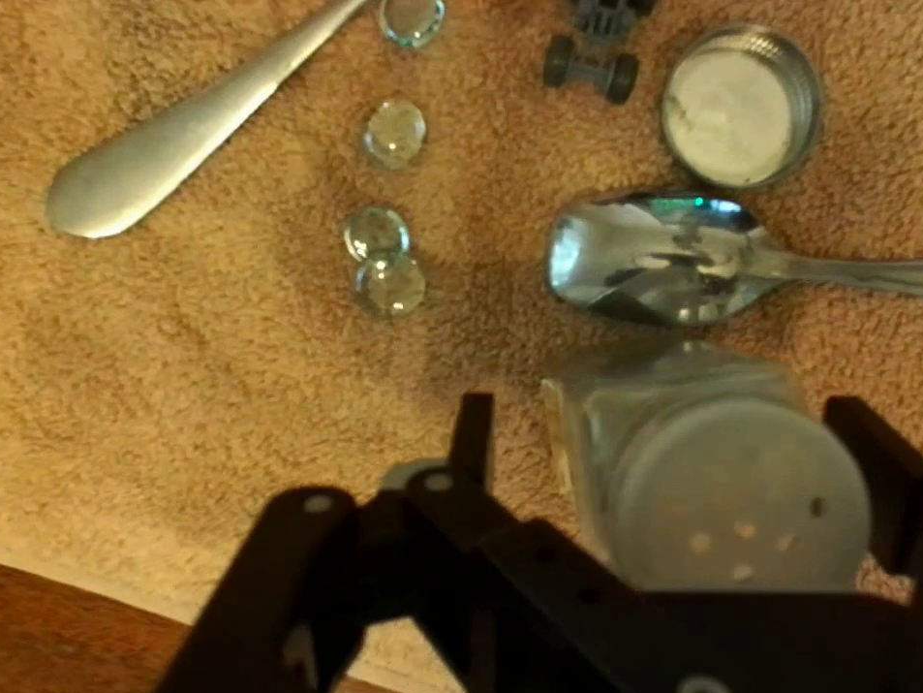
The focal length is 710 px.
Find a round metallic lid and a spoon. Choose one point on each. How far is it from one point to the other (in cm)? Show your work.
Round metallic lid: at (738, 512), depth ≈ 10.7 cm
Spoon: at (661, 258), depth ≈ 20.2 cm
Difference across the image ≈ 5.1 cm
Depth difference = 20.2 - 10.7 = 9.5 cm
Straight-line distance = sqrt(difference across the image^2 + depth difference^2) = sqrt(5.1^2 + 9.5^2) = 10.8 cm
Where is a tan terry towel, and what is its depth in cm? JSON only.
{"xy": [149, 374], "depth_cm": 20.2}
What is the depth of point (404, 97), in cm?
19.8
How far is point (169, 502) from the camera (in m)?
0.206
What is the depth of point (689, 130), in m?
0.202
